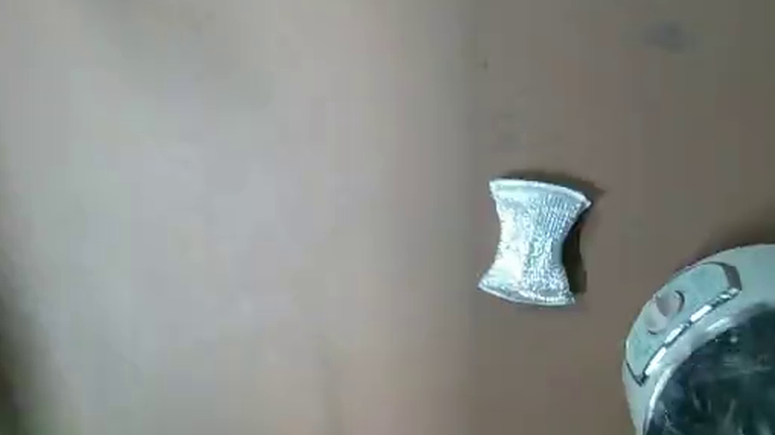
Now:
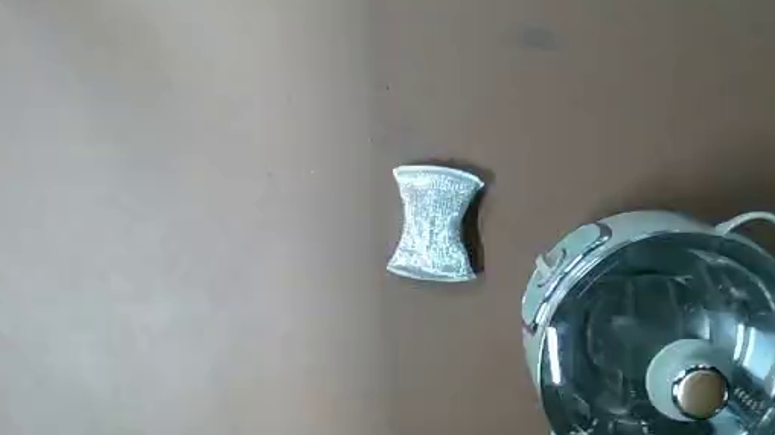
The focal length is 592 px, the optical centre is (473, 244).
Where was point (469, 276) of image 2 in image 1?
[568, 300]
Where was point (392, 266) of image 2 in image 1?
[484, 285]
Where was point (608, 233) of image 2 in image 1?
[737, 283]
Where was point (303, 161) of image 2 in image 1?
[391, 169]
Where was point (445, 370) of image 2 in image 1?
[535, 390]
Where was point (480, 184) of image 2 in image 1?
[586, 204]
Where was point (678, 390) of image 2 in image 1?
out of view
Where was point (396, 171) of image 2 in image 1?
[493, 185]
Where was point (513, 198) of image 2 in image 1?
[623, 218]
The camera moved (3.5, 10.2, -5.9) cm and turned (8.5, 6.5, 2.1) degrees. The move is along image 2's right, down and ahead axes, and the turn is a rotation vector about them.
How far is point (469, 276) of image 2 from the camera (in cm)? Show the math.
Match in image 1: (568, 300)
Lens distortion: small
Without the rotation = (568, 300) rotated by (-8.5, -6.5, -2.1) degrees = (505, 387)
Disparity in y = 387 − 276 = 111 px
Pixels from centre = 387 − 244 = 143 px
Depth = (focal length × move down − pixels from centre × move ahead) / disparity = (592 × 10.2 − 143 × (-5.9)) / 111 = (6038.4 − (-843.7)) / 111 = 6882.1 / 111 = 62.0 cm
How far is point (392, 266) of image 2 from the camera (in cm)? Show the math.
Match in image 1: (484, 285)
Lens distortion: small
Without the rotation = (484, 285) rotated by (-8.5, -6.5, -2.1) degrees = (419, 376)
Disparity in y = 376 − 266 = 110 px
Pixels from centre = 376 − 244 = 132 px
Depth = (focal length × move down − pixels from centre × move ahead) / disparity = (592 × 10.2 − 132 × (-5.9)) / 110 = (6038.4 − (-778.8)) / 110 = 6817.2 / 110 = 62.0 cm
